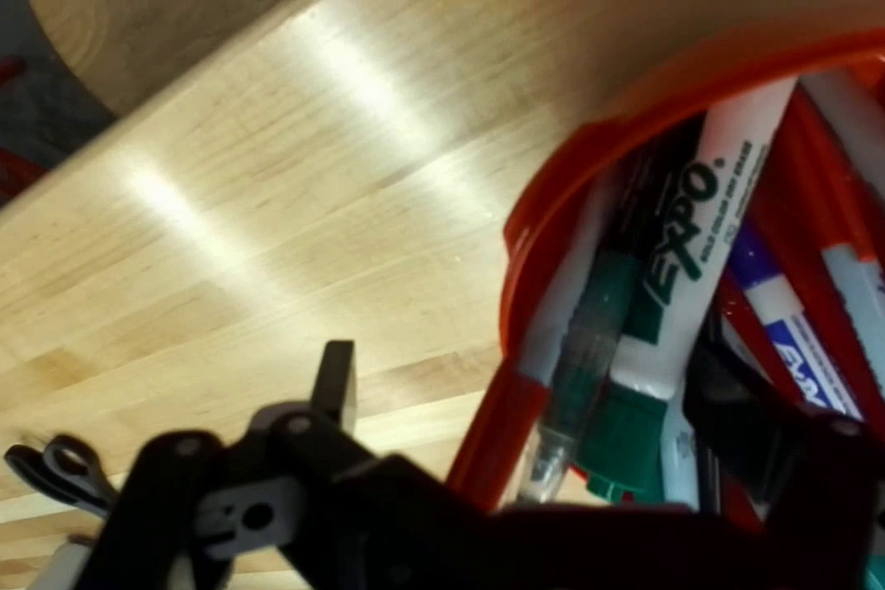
**Question:** Edge to edge, how wide is the green cap near (621, 438)?
**Answer:** approx. 1.9 centimetres

**Question:** How far away does the thinner blue-labelled Expo marker near (764, 283) sit from the point where this was shot?
**Answer:** approx. 16.5 centimetres

**Question:** what is distance of the green cap near (621, 438) to the camera
**Answer:** approx. 15.7 centimetres

